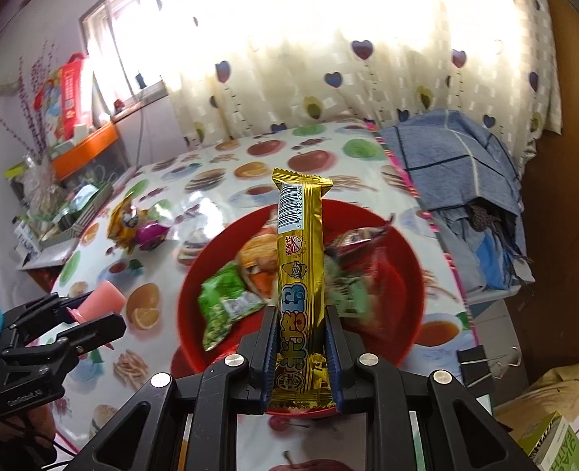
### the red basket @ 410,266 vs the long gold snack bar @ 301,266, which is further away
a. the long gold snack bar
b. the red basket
b.

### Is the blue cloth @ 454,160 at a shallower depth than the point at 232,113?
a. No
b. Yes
b.

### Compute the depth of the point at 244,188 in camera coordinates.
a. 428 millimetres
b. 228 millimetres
a.

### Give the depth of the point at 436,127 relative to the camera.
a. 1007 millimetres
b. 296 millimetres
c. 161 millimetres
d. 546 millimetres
d.

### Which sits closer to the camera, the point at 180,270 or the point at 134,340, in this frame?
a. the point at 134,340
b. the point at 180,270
a.

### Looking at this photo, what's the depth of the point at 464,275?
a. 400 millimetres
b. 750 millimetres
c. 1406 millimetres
a.

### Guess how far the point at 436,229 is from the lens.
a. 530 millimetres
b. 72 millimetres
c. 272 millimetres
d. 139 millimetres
c.

